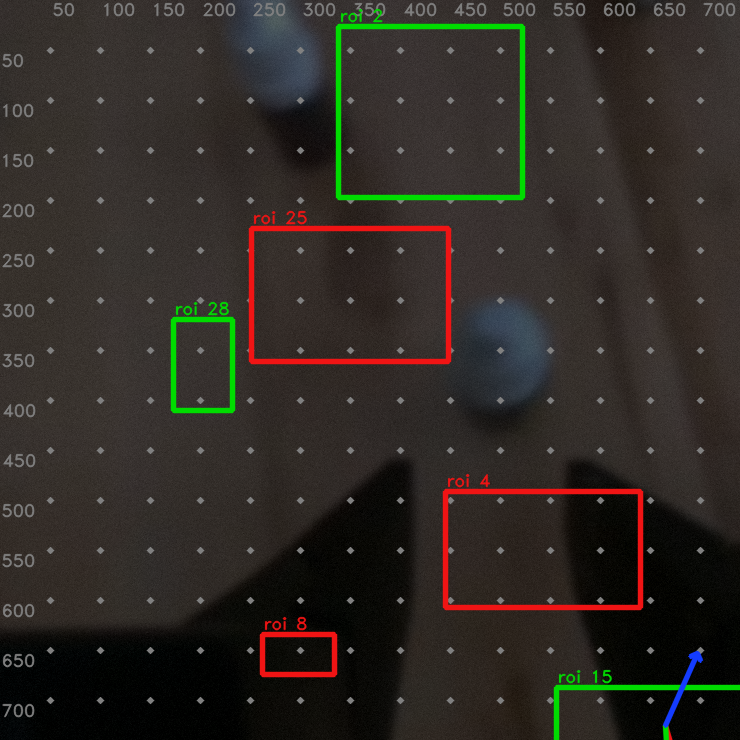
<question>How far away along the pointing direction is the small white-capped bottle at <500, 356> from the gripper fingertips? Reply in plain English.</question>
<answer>The small white-capped bottle at <500, 356> lies ahead of the gripper tips, along the gripper axis, by 0.6 cm.</answer>
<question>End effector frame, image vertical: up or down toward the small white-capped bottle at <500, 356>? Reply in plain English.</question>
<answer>To be aimed dead at the small white-capped bottle at <500, 356>, I should move in my camera view up.</answer>
